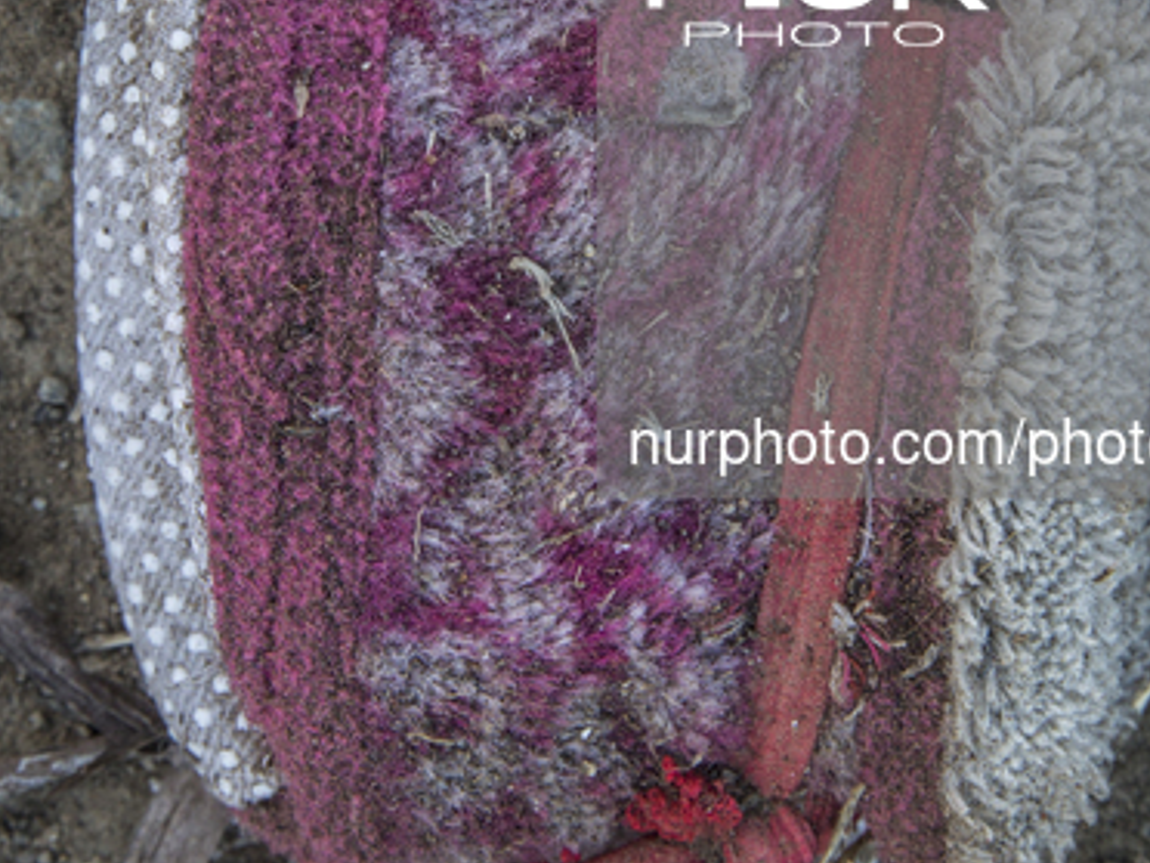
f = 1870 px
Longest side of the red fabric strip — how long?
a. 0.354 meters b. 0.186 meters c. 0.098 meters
c. 0.098 meters
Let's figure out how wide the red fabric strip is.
0.011 meters
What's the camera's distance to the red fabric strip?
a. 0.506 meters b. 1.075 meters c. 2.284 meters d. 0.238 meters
d. 0.238 meters
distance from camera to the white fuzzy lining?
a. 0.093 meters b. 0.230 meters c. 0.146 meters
b. 0.230 meters
